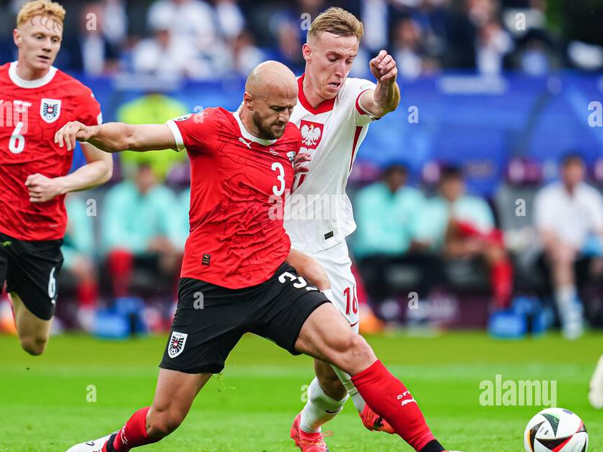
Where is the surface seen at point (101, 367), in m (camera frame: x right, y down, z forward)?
(-2.02, 1.43, 14.19)

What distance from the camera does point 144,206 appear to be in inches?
726

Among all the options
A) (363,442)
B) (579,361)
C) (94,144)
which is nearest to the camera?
(94,144)

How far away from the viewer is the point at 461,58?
19816mm

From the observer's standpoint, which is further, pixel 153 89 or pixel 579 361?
pixel 153 89

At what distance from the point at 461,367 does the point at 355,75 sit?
206 inches

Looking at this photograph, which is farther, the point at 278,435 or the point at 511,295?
the point at 511,295

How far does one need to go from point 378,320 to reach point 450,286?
1.09m

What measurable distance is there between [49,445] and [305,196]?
7.79ft

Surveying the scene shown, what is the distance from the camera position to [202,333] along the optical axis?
7301mm

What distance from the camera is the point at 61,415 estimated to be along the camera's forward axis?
10.7m

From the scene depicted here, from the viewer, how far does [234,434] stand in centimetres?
965

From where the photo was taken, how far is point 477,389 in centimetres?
1241

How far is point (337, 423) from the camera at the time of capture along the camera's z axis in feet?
35.0

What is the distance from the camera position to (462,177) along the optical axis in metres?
18.5

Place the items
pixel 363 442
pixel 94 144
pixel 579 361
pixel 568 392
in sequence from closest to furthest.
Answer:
1. pixel 94 144
2. pixel 363 442
3. pixel 568 392
4. pixel 579 361

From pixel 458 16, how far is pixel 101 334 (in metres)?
6.78

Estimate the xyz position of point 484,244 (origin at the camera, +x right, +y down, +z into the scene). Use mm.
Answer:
(2394, 248, 18411)

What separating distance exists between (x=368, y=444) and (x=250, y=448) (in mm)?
841

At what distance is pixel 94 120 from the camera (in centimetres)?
932

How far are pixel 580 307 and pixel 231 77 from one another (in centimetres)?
549

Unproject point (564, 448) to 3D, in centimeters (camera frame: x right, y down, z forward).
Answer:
(138, 117, 738)

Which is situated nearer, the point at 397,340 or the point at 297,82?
the point at 297,82
